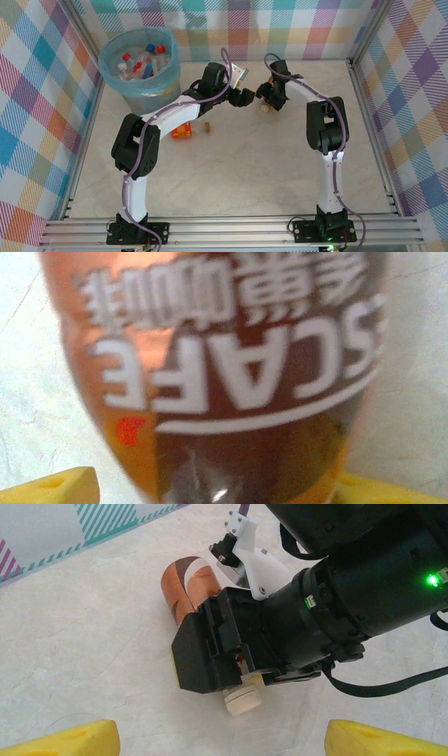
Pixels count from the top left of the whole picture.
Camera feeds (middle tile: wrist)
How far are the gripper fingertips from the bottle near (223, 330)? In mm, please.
Approximately 61 mm.
